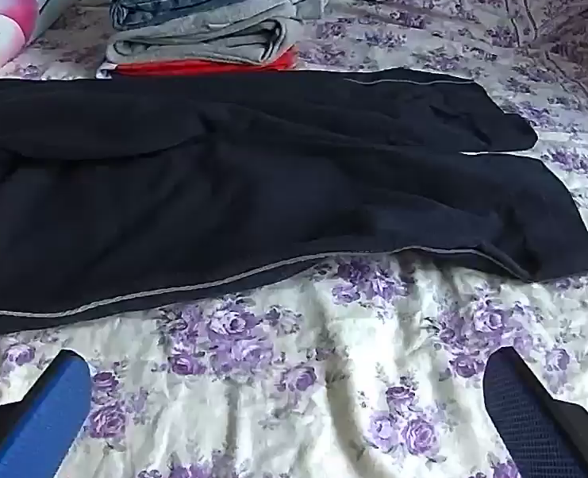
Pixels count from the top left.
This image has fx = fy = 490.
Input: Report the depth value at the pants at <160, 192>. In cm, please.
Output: The pants at <160, 192> sits about 34.8 cm away.
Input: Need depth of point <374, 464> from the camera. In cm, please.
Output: Close to 20.8 cm.
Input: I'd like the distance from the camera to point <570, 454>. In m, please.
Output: About 0.068 m from the camera.
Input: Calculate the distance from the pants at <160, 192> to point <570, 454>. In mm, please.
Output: The distance is about 324 mm.
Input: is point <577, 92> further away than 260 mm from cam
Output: Yes
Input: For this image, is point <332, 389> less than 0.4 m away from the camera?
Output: Yes
